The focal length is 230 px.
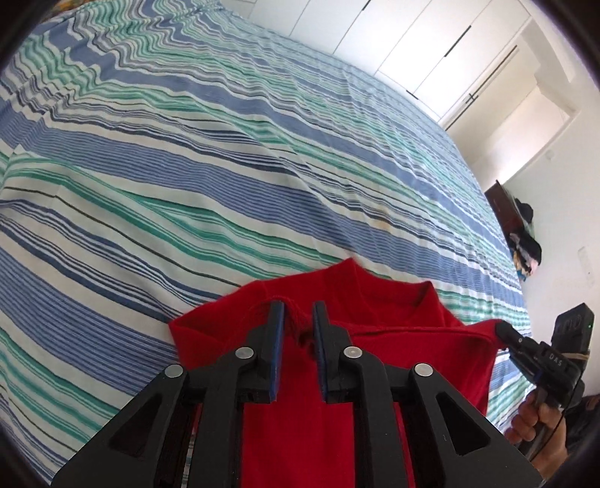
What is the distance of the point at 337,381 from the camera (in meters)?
0.066

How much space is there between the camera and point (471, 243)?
1.419ft

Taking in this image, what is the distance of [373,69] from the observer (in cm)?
145.4

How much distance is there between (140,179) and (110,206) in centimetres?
4.6

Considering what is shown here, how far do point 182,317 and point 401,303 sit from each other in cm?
22.9

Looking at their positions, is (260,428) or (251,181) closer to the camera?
(260,428)

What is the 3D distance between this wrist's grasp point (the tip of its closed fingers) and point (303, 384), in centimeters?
7.3

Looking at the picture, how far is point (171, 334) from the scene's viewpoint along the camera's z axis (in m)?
0.145

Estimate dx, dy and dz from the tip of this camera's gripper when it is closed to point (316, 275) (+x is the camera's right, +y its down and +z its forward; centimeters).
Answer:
(1.8, -0.9, 8.6)

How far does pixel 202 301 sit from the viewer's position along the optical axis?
168 mm

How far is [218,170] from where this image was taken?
0.236 meters

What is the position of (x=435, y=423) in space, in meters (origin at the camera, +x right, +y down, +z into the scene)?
(0.038, 0.048, 0.041)

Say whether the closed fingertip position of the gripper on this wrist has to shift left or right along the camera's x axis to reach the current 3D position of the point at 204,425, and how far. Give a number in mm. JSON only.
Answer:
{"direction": "left", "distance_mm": 24}

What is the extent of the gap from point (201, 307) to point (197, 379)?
95 millimetres

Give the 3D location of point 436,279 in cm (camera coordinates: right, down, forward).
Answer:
(21.1, 4.8, 30.3)

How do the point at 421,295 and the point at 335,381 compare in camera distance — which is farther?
the point at 421,295

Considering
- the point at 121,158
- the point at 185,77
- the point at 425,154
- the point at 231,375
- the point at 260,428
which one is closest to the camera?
the point at 231,375

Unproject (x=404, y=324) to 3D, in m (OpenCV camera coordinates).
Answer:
(0.122, 0.087, 0.233)

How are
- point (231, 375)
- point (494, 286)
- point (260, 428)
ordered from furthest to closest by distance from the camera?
point (494, 286) → point (260, 428) → point (231, 375)

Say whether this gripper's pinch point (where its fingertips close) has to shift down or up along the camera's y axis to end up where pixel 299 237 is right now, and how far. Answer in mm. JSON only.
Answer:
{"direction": "up", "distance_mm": 46}

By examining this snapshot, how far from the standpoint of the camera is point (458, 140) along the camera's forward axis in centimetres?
209.5

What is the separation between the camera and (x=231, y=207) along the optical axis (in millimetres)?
222

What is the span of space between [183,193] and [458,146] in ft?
10.325

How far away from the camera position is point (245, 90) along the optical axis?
13.70 inches

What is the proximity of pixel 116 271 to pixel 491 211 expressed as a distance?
3.868ft

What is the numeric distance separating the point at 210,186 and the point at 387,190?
0.902 ft

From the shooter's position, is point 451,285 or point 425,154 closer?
point 451,285
